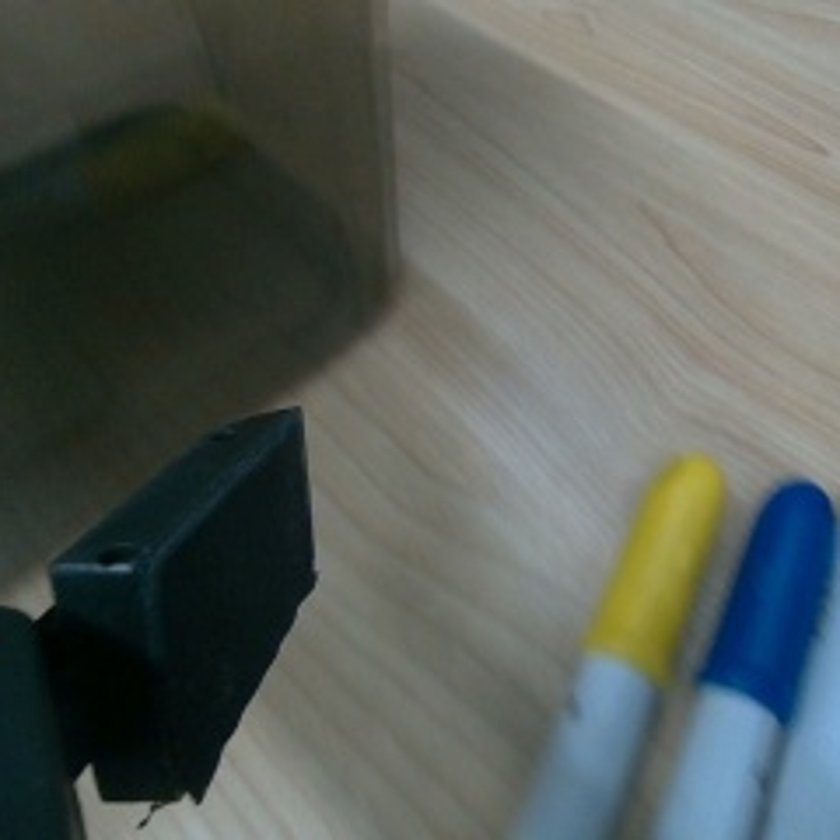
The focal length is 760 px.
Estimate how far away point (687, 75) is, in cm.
24.8
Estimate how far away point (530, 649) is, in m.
0.15
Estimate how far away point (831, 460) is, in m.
0.17
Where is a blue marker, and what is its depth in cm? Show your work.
Pixel: (757, 659)
Edges: (711, 654), (798, 679)
Size in the image = sqrt((798 - 711)^2 + (679 - 654)^2) = 91 px
True size ≈ 1.6 cm
Depth = focal length * true size / size in the image = 760 * 1.6 / 91 = 13.4 cm
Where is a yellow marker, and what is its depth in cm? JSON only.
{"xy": [575, 803], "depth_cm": 12.0}
